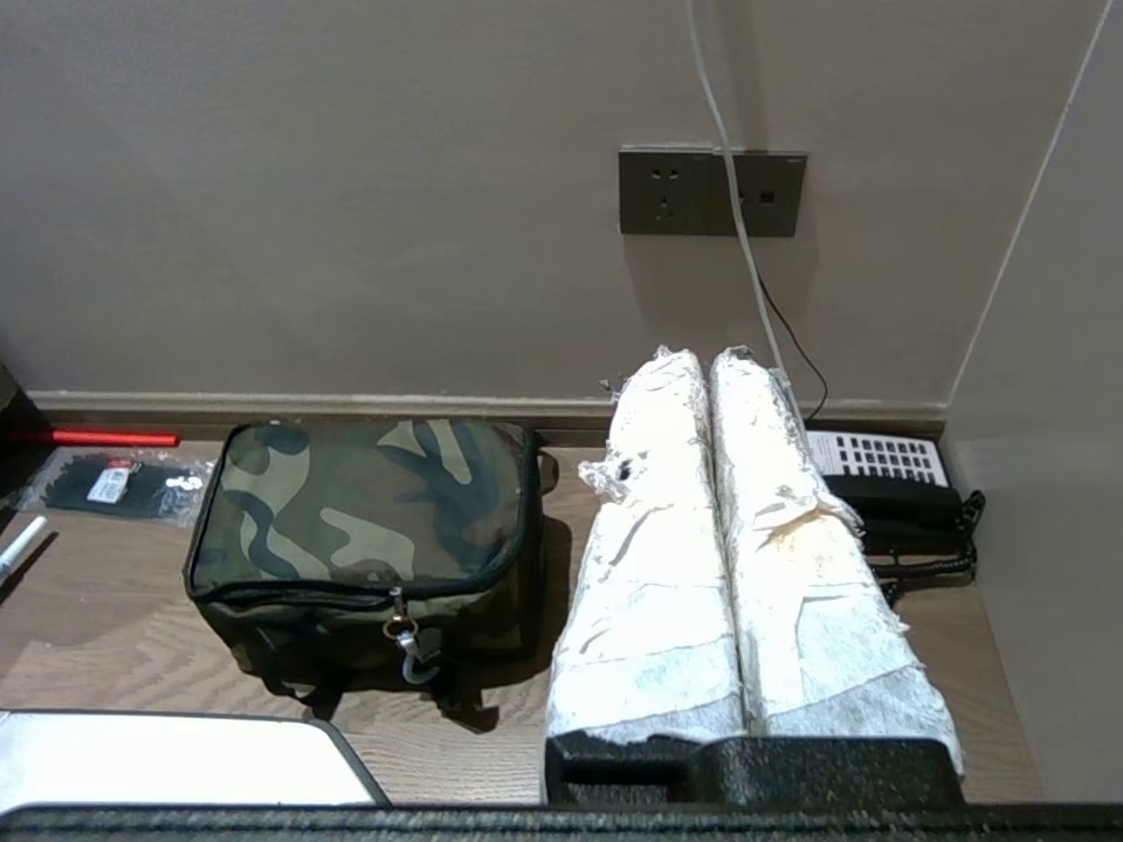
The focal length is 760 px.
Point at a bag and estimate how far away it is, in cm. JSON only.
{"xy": [363, 571], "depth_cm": 68.1}
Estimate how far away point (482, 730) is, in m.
0.753
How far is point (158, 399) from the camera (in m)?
0.977
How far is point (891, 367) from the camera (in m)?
0.917
